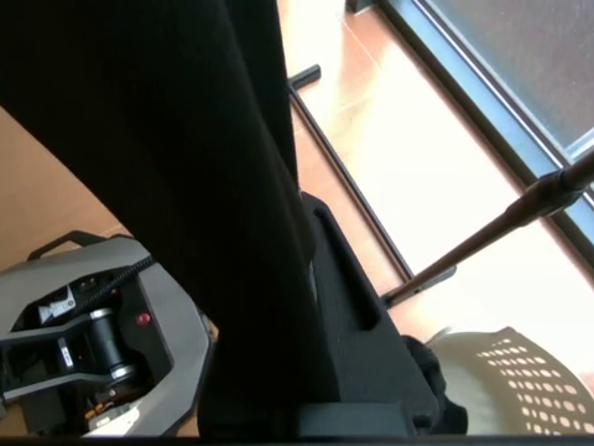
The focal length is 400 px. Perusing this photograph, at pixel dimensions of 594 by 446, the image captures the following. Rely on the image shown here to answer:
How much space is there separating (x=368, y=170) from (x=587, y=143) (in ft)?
1.886

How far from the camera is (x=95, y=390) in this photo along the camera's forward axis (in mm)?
909

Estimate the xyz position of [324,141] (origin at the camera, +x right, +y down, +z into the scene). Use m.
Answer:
(0.083, -0.251, 1.256)

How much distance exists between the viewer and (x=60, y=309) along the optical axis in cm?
91.7

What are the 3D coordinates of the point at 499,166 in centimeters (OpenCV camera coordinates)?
(58.2, -16.3, 121.1)

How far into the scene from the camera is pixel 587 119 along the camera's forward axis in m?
1.152

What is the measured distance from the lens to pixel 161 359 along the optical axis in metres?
0.857

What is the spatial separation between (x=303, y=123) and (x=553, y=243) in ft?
2.619

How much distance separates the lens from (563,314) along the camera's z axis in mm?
1145

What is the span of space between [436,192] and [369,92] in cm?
38.5

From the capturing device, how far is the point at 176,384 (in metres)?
0.821

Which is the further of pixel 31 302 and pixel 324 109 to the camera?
pixel 324 109

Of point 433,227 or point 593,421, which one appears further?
point 433,227

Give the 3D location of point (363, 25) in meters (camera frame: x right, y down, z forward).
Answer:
(0.220, -0.667, 1.373)

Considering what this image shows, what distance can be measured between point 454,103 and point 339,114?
351 mm

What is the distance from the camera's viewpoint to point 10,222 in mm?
1208

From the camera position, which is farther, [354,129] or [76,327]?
[354,129]

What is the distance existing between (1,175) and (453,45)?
5.065ft

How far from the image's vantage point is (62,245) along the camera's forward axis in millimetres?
991

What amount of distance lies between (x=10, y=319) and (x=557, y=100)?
156.5 cm

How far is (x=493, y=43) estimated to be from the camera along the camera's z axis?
1.276m
